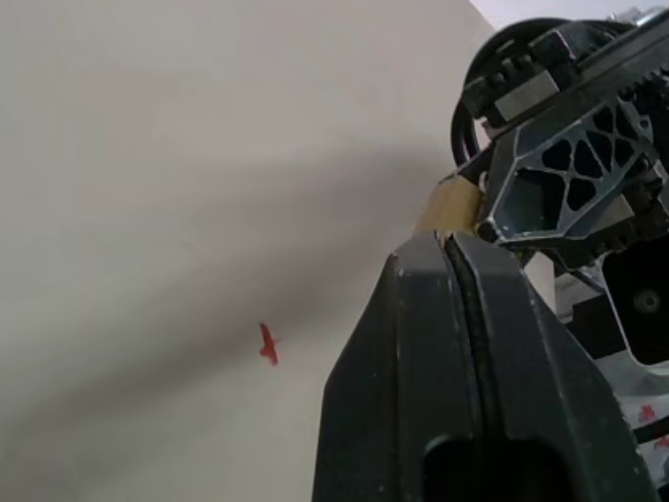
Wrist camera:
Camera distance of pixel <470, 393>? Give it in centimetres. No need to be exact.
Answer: 6 cm
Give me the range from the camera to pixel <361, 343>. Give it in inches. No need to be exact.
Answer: 3 in
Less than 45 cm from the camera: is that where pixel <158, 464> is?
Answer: Yes
